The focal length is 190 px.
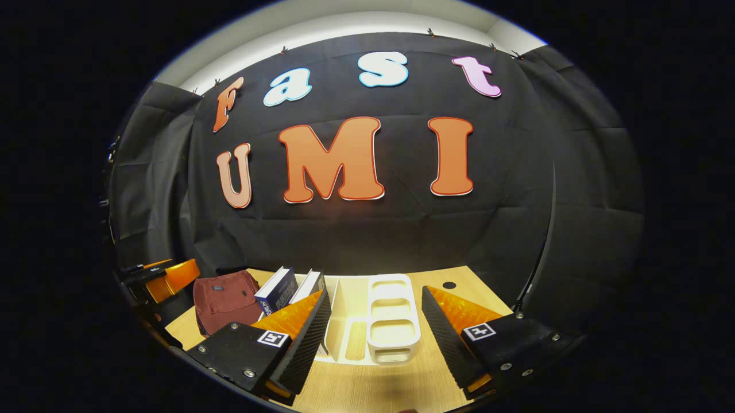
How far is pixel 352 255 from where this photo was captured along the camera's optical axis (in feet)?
2.252

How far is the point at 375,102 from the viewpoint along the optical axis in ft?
1.665

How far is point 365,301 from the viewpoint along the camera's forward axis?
46.6 centimetres

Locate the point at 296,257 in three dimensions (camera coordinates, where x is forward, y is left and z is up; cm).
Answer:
(71.2, 30.3, -21.9)

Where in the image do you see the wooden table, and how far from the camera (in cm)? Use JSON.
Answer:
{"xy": [476, 288], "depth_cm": 52.0}

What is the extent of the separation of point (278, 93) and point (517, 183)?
1.026 m

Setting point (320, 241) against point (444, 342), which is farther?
point (320, 241)

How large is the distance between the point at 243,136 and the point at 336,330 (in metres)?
0.874

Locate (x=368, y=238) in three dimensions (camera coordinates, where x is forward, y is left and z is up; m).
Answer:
(0.657, -0.001, -0.113)

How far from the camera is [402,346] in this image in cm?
24.3

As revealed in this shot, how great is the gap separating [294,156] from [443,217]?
57.5 cm

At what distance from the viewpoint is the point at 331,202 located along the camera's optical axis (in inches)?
24.33

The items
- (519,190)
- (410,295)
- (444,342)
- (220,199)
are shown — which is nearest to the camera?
(444,342)

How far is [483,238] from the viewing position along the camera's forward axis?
24.66 inches

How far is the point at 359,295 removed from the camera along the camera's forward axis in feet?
1.522

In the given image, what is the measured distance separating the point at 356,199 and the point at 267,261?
55.2 cm

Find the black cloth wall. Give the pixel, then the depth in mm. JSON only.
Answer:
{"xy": [494, 229], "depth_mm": 600}

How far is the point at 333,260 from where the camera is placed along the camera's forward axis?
0.703 meters

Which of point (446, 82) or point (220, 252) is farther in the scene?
point (220, 252)
